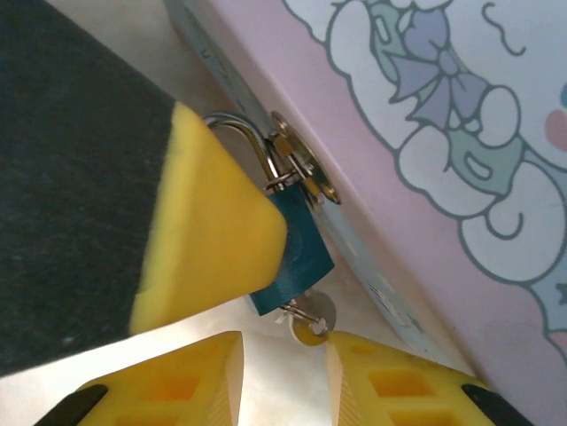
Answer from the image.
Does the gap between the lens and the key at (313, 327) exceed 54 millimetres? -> Yes
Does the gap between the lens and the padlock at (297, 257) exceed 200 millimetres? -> No
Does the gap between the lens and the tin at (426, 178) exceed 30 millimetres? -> Yes
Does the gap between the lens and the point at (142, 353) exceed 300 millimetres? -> No
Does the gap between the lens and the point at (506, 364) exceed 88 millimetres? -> No
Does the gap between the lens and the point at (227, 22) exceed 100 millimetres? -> No
